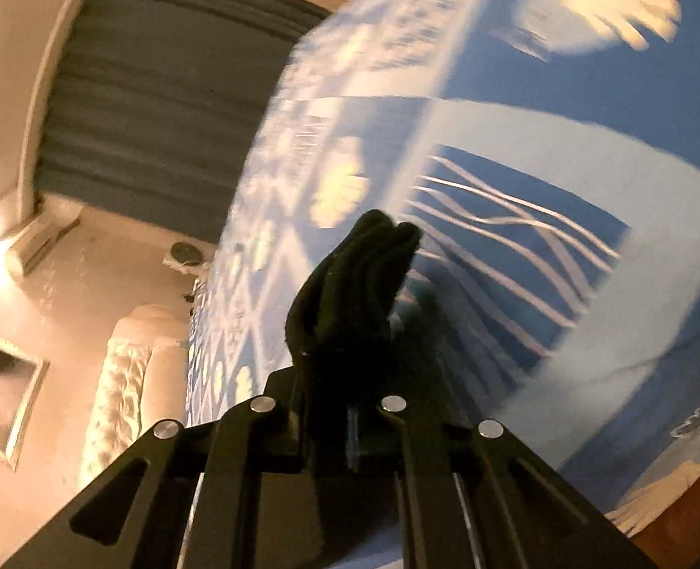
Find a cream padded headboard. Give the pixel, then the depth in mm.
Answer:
(125, 383), 1380 mm

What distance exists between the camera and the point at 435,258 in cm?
18.7

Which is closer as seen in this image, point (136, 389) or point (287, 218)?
point (287, 218)

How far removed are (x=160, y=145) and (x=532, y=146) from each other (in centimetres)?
312.8

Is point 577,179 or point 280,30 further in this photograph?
point 280,30

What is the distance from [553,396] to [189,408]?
1571mm

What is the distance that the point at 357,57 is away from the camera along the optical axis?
384 mm

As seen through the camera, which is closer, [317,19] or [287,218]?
[287,218]

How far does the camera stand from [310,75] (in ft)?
2.195

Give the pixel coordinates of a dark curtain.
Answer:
(151, 88)

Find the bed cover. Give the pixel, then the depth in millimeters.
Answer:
(558, 139), 125 millimeters

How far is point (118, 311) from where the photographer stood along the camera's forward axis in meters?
1.962

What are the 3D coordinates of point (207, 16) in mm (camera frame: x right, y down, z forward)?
(-1223, -2367, 1780)

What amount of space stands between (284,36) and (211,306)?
8.130 feet

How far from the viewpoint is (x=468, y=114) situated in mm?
180

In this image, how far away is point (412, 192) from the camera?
0.217 m

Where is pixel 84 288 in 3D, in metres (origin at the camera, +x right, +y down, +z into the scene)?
(-2.231, 0.076, 1.937)

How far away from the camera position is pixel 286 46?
218.0 centimetres

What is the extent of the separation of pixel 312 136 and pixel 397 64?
240 millimetres

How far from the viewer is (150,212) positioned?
8.723 ft

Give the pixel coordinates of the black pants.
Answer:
[354,282]
